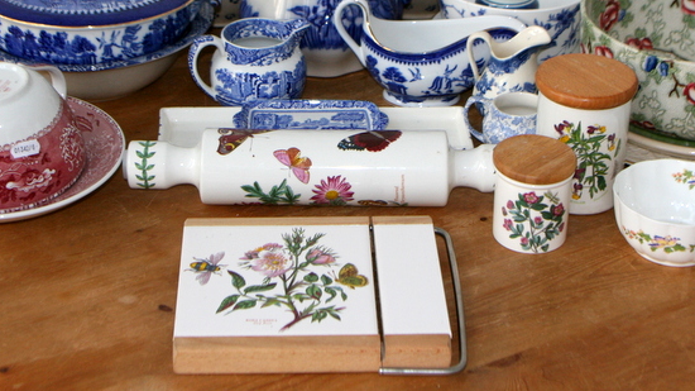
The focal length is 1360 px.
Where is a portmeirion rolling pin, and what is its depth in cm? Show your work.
Position in the image: (312, 167)
Opposite edges: (125, 165), (494, 170)
Span in the image = sqrt((494 - 125)^2 + (170 - 165)^2) = 369 px
True span ≈ 35.7 cm
Distance = focal length * true span / span in the image = 1360 * 35.7 / 369 = 131.6 cm
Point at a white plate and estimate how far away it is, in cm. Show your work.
Position in the image: (398, 119)
Opposite edges: (161, 124), (464, 124)
Span in the image = 464 - 161 = 303 px
True span ≈ 32.3 cm
Distance = focal length * true span / span in the image = 1360 * 32.3 / 303 = 145.0 cm
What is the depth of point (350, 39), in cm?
148.9
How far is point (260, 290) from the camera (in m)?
1.199
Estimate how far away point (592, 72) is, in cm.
129.6
